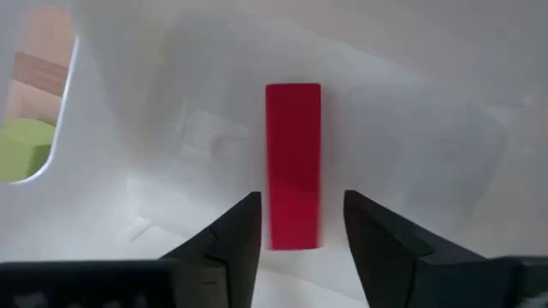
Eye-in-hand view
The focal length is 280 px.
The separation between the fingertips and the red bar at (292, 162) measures 2.4 centimetres.
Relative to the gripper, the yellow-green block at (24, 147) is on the left.
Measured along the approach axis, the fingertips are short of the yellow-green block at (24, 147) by 2.5 centimetres.
